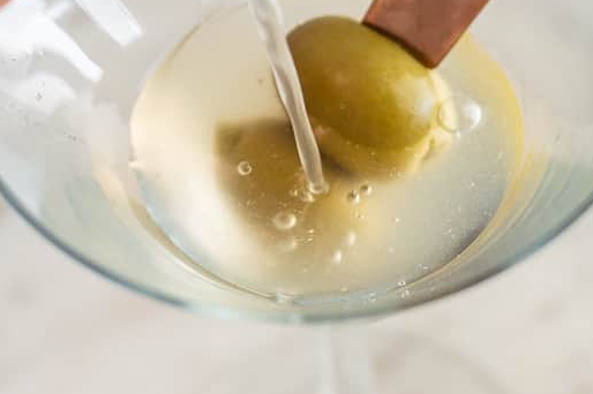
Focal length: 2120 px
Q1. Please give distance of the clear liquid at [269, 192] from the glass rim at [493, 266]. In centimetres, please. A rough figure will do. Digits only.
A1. 5

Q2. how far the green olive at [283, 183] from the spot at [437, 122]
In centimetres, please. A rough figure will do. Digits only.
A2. 3

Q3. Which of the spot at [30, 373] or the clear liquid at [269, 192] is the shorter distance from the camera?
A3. clear liquid at [269, 192]

